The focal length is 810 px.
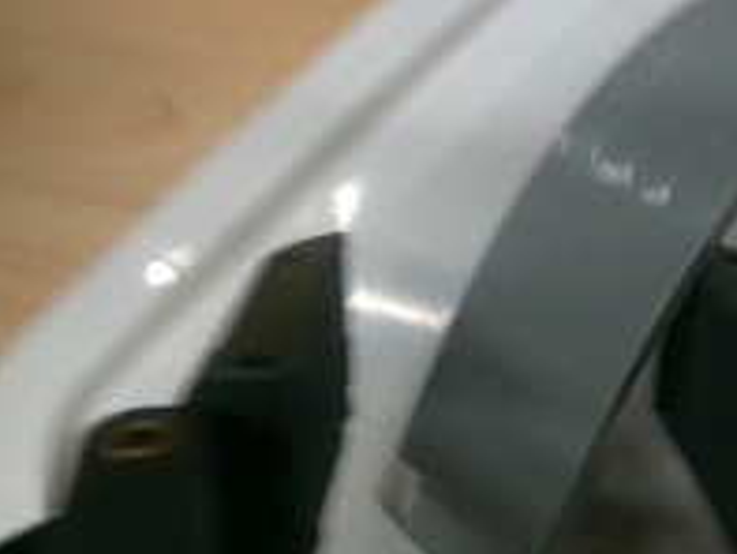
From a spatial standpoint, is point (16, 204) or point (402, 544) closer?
point (402, 544)

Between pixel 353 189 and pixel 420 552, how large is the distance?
7.0 cm

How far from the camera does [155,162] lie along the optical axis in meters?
0.167

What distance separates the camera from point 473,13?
0.544ft

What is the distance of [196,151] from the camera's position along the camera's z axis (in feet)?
0.546

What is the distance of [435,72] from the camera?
0.529 ft

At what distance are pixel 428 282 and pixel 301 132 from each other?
1.82 inches

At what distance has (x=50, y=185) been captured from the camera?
172 millimetres

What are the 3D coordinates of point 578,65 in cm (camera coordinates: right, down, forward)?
(4.0, -4.0, 15.3)

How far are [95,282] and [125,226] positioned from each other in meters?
0.013

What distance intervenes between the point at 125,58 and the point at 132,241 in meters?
0.049

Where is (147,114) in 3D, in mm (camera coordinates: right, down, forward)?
(-46, -34, 174)

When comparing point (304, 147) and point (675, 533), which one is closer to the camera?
point (675, 533)

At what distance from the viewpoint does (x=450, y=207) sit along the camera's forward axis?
0.143 metres

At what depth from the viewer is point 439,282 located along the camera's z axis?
13.4 cm

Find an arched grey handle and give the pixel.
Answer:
(682,170)

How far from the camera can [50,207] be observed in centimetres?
16.9
